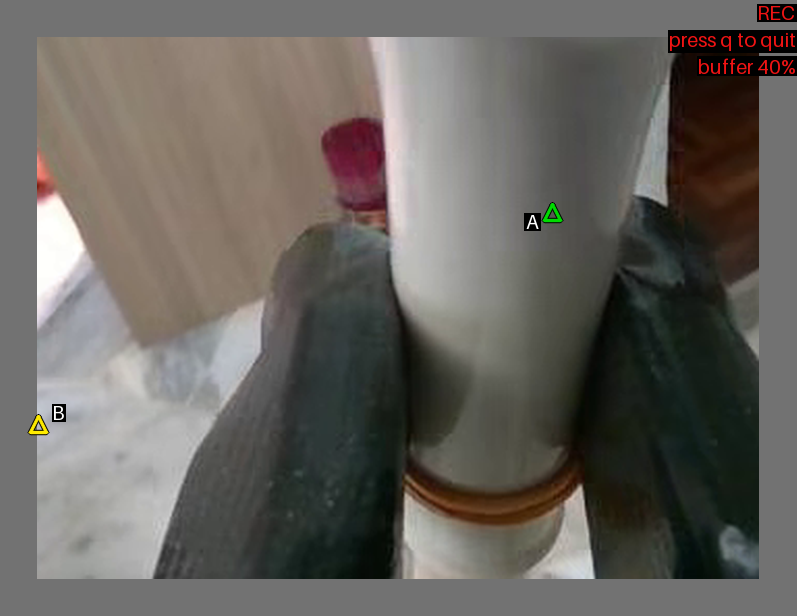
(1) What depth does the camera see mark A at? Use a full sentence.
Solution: Mark A is at a depth of 6.7 cm.
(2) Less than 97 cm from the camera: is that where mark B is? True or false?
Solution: false
